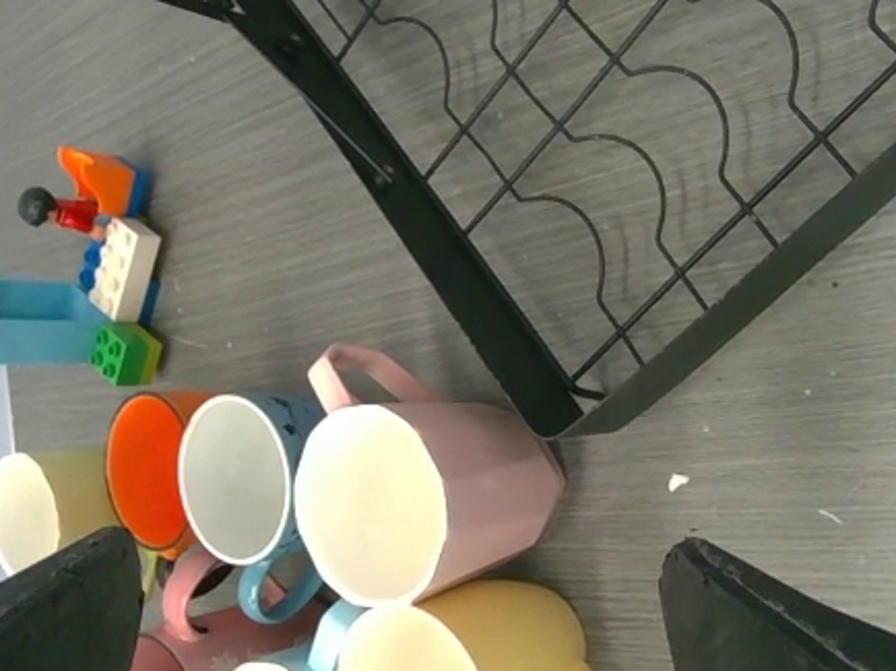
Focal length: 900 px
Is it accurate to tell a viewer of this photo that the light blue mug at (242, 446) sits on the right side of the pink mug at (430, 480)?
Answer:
No.
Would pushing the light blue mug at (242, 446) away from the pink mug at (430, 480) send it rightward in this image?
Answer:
No.
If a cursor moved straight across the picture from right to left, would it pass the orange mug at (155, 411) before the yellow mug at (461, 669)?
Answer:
No.
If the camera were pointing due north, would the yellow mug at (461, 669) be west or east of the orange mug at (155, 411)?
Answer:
East.
